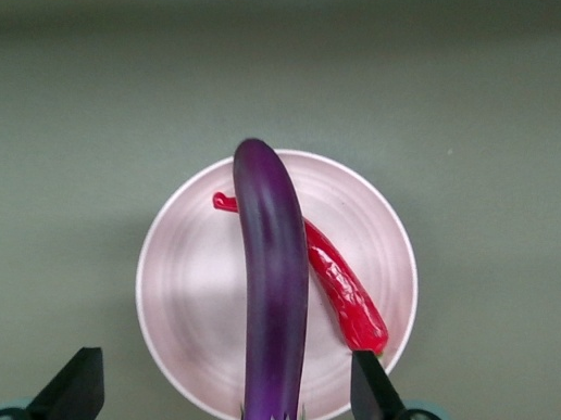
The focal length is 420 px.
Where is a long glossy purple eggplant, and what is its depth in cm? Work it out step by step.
Position in the image: (267, 200)
Edge pixels: (247, 297), (307, 295)
Size in pixels = √((307 - 247)² + (297 - 295)²) = 60 px
Physical size ≈ 3.7 cm
Depth = focal length × physical size / size in pixels = 420 × 3.7 / 60 = 25.9 cm
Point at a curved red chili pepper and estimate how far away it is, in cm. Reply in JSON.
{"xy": [364, 330], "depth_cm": 28.8}
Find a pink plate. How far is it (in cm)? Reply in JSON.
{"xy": [190, 275], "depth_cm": 31.1}
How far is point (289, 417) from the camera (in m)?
0.26
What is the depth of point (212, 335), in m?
0.31
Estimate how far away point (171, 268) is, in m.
0.31
